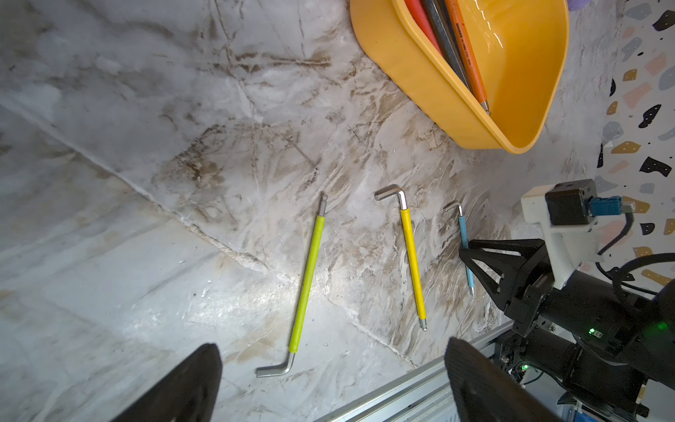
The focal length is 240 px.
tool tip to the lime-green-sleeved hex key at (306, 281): 124 millimetres
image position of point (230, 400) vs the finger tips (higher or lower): lower
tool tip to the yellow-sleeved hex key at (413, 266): 206 millimetres
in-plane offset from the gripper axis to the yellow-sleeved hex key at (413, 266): right 93 millimetres; down 84 millimetres
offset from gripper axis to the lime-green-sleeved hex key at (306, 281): left 25 millimetres; down 57 millimetres
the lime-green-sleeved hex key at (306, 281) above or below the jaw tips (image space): above
